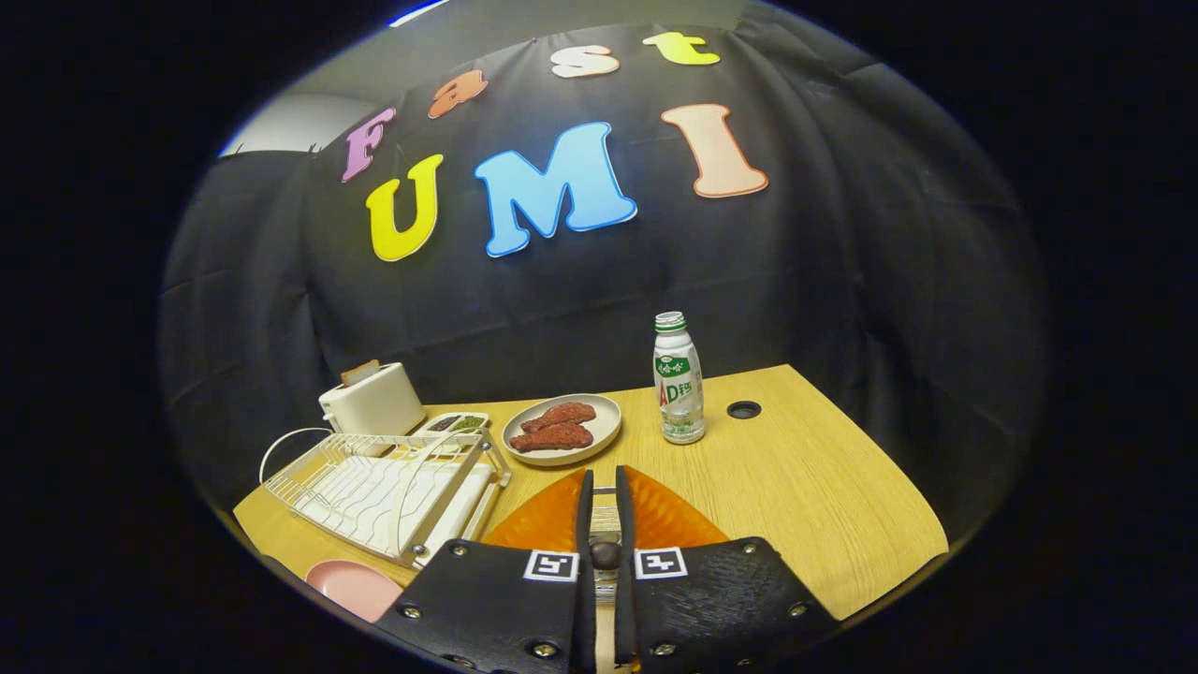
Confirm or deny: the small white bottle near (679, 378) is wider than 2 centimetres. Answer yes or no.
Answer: Yes
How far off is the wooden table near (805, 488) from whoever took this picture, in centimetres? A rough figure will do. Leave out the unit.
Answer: 24
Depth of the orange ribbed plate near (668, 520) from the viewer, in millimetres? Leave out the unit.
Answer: 88
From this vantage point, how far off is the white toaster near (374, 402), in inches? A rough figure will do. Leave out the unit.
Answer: 19
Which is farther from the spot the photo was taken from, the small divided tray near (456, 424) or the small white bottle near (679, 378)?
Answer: small divided tray
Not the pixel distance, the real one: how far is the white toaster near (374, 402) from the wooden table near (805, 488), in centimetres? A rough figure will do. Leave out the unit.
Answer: 72
